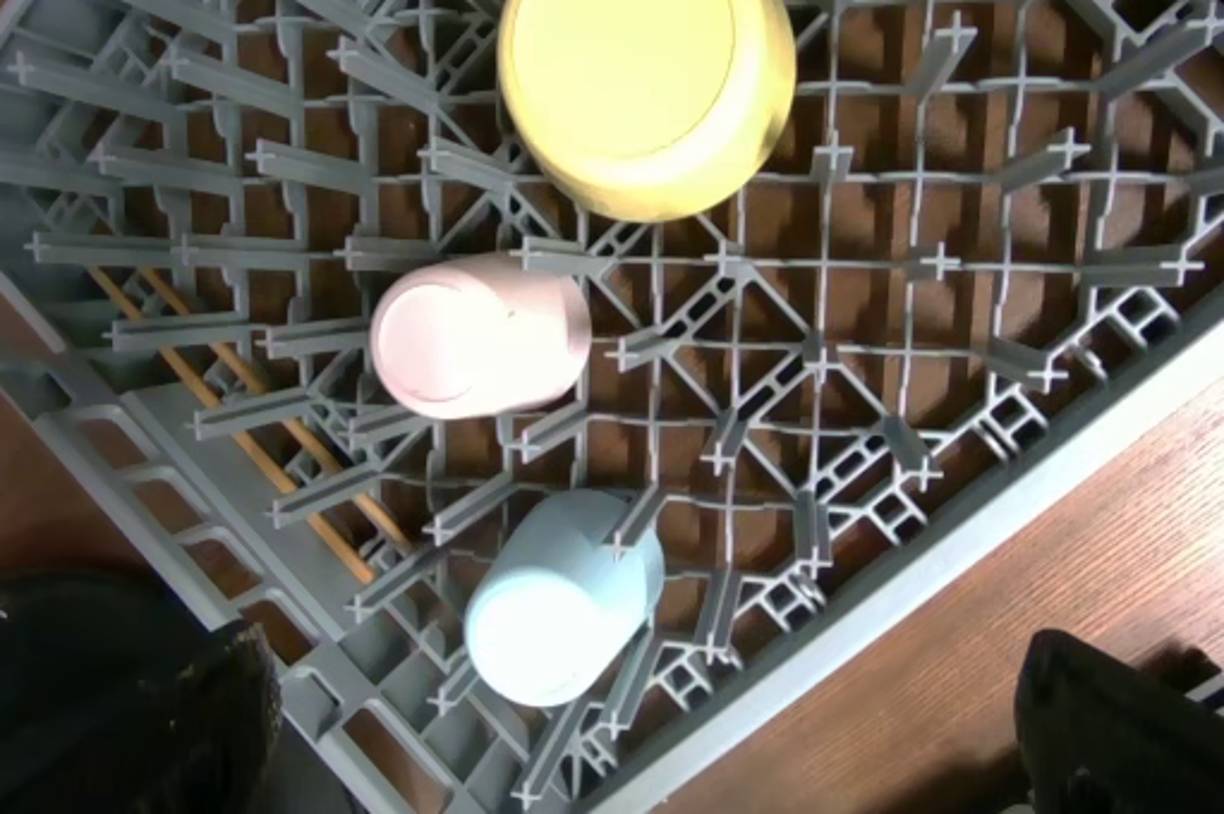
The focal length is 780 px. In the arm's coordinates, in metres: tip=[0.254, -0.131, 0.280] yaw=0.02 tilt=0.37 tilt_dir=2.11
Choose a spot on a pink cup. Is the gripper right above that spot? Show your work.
Pink cup: at (482, 324)
Where the gripper would land: (757, 393)
Error right in the picture ≈ -0.096 m
Error up in the picture ≈ 0.034 m
Picture right, in the arm's axes = (cos(yaw), sin(yaw)) = (cos(0.02), sin(0.02)) = (1.000, 0.020)
Picture up, in the arm's axes = (-sin(yaw), cos(yaw)) = (-0.020, 1.000)
Move = error right × picture right + error up × picture up = -0.096 × (1.000, 0.020) + 0.034 × (-0.020, 1.000) = (-0.097, 0.032) m
Target = tip + move = (0.254, -0.131) + (-0.097, 0.032) = (0.157, -0.099) m
Distance to move = √((-0.097)² + 0.032²) = 0.102 m
Lined up (within 0.02 m)? 0.102 ≥ 0.02, so no
